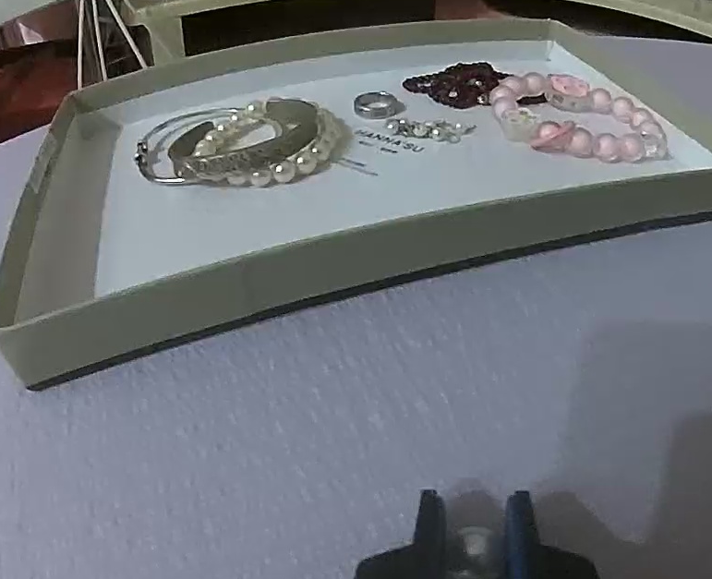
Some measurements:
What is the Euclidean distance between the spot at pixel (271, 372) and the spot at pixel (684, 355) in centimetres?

12.6

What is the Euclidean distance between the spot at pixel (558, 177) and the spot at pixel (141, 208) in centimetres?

17.5

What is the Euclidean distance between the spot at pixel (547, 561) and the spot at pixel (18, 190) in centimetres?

29.3

